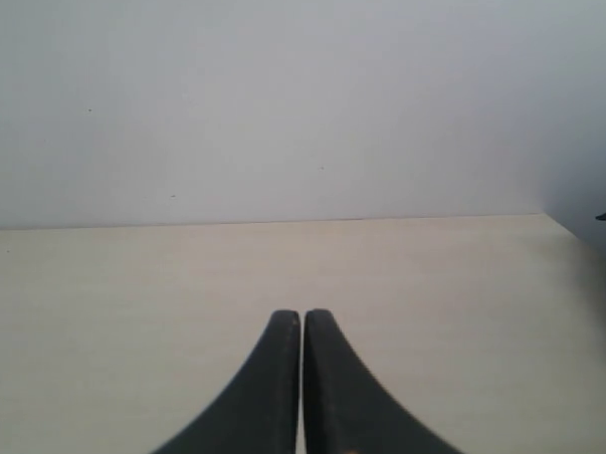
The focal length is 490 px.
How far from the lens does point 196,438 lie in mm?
68

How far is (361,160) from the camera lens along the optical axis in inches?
25.52

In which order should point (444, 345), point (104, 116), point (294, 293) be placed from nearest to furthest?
1. point (444, 345)
2. point (294, 293)
3. point (104, 116)

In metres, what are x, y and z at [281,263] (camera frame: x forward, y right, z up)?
(0.585, -0.025, -0.043)

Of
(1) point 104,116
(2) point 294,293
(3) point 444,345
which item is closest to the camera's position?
(3) point 444,345

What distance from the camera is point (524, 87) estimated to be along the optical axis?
61.4 centimetres

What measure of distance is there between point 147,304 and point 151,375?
4.08 inches

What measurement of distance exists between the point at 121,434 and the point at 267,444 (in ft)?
1.134

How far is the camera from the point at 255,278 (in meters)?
0.555

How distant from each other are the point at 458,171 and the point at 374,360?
1.092 ft

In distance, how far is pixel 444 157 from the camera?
0.654 m

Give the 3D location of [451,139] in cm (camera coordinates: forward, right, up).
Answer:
(64.1, 19.3, 11.4)

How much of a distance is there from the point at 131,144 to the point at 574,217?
0.628 m

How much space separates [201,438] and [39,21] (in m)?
0.616

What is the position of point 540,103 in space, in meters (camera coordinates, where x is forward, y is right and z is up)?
(0.628, 0.300, 0.156)

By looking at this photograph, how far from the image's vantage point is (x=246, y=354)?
1.456ft

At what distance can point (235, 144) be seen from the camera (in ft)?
2.098

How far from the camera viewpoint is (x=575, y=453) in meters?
0.356

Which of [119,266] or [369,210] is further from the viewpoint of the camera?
[369,210]

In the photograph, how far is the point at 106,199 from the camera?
65.7 centimetres

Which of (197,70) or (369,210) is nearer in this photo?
(197,70)

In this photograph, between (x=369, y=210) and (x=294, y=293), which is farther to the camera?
(x=369, y=210)

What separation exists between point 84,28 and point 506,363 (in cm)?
56.0
